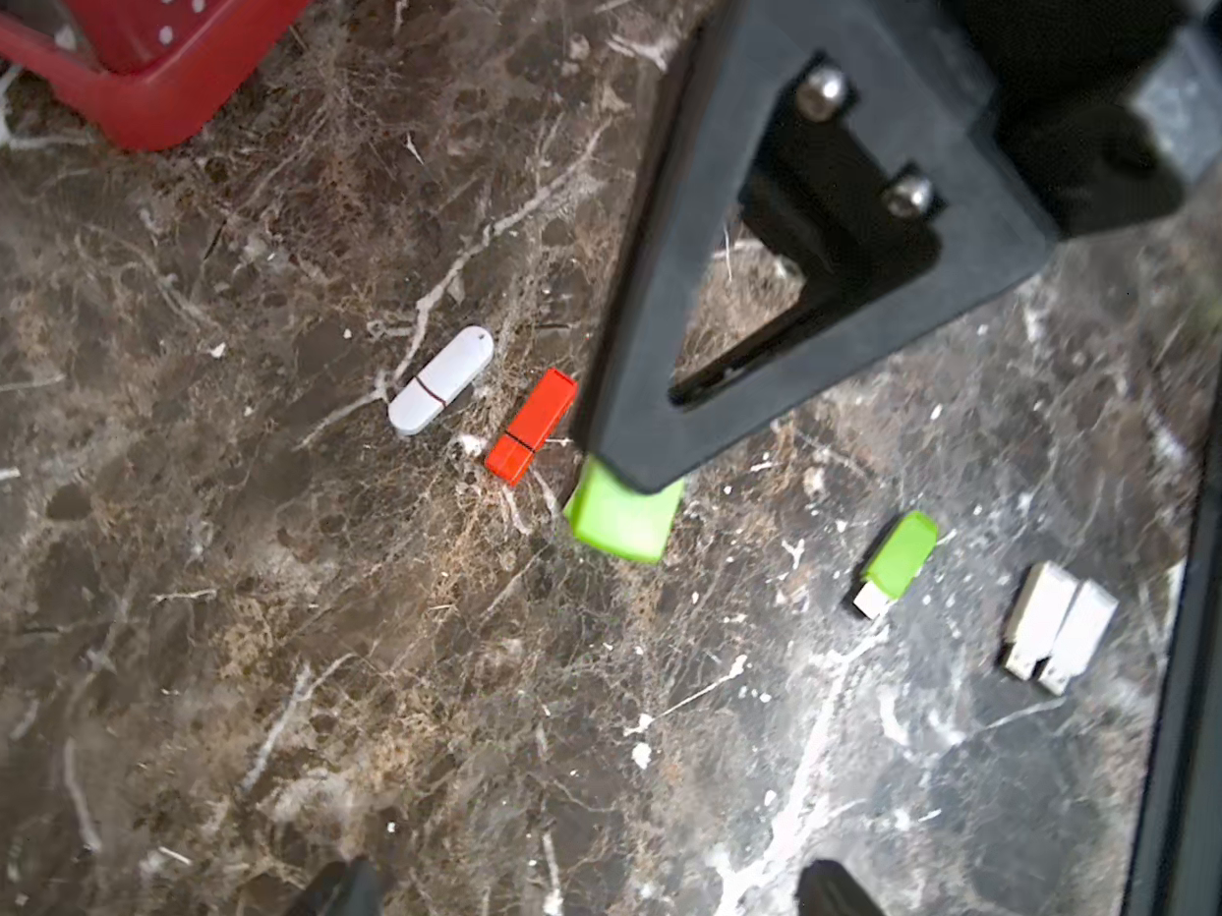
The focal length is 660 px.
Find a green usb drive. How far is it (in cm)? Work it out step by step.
Location: (620, 521)
Edges: (573, 493), (671, 526)
Apparent span = sqrt((671 - 573)**2 + (526 - 493)**2) = 103 px
Actual span ~ 1.9 cm
Depth = focal length * actual span / apparent span = 660 * 1.9 / 103 = 12.2 cm
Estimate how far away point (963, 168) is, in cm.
10.4
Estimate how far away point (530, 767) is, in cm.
27.5
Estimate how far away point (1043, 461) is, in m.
0.338
